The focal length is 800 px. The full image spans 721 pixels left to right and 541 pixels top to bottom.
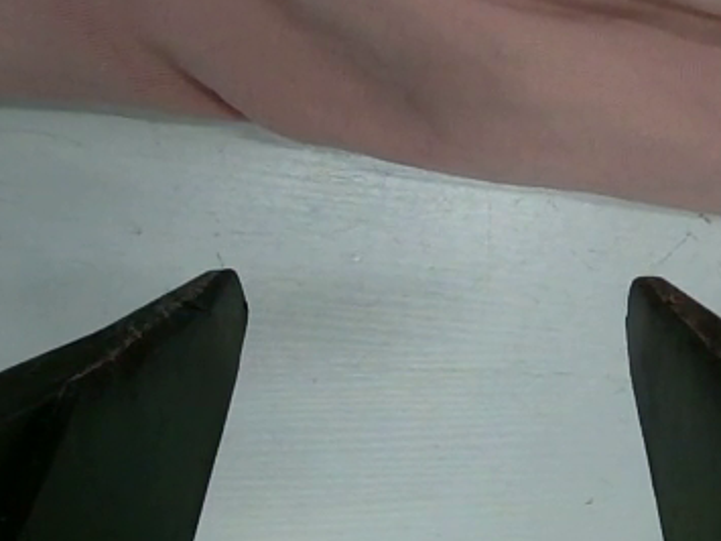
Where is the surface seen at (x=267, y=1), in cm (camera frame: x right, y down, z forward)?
(-2.1, -6.0, 17.7)

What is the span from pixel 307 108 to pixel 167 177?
0.044 meters

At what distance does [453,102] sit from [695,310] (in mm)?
87

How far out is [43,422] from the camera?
3.48 inches

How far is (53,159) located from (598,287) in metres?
0.164

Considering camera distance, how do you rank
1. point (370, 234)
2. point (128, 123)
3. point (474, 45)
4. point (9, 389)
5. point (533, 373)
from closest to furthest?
point (9, 389) → point (474, 45) → point (128, 123) → point (370, 234) → point (533, 373)

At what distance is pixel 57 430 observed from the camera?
90 mm

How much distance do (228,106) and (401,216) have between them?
60 mm

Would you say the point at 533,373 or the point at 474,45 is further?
the point at 533,373

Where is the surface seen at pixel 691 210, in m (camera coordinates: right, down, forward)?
(0.108, -0.019, 0.248)

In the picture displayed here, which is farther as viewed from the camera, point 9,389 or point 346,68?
point 346,68

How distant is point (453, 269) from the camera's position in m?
0.241

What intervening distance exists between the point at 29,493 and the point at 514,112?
136mm

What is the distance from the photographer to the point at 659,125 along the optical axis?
0.200 meters

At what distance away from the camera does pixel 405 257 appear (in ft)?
0.775

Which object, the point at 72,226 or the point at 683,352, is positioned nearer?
the point at 683,352

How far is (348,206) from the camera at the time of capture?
0.225m

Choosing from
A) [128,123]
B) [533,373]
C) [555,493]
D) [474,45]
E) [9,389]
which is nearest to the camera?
[9,389]

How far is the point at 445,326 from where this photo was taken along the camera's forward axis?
251mm

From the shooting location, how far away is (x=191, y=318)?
0.426 feet

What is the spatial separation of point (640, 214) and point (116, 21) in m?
0.161

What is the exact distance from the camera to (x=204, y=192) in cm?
21.7

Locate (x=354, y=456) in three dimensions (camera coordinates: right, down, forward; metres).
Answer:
(-0.001, 0.060, 0.268)
